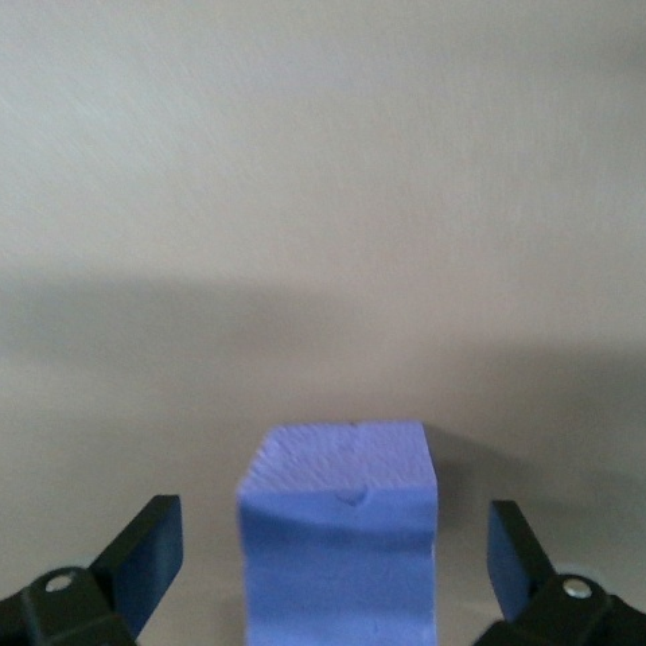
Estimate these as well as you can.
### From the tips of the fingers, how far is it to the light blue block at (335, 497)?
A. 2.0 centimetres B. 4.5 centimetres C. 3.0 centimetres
C. 3.0 centimetres

